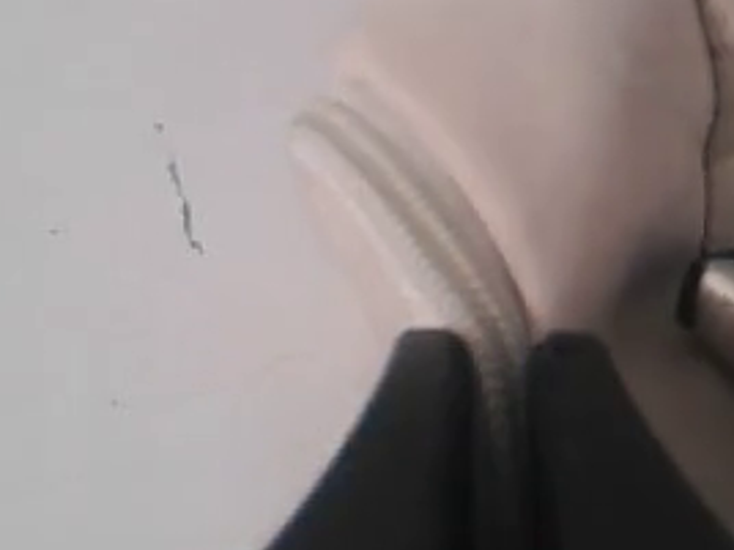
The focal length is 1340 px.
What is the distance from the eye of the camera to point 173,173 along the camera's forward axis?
36.8cm

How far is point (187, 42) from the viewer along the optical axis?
39.6cm

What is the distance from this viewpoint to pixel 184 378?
0.33 m

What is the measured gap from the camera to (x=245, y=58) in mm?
395

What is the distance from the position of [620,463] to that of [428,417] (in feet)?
0.05

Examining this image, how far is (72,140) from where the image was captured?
37.1 cm

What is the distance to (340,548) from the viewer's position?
8.6 centimetres

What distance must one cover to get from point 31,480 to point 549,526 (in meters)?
0.24

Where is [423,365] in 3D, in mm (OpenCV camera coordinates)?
(5, 7, 109)

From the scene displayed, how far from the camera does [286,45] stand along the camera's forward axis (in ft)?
1.31

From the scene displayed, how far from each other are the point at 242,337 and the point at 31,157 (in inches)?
3.12

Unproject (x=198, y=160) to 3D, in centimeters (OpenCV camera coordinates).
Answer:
(-4.6, -3.1, 37.1)

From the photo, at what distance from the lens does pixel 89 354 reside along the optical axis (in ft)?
1.09

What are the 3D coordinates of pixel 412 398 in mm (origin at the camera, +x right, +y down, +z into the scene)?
(3, 9, 104)

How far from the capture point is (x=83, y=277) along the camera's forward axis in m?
0.35
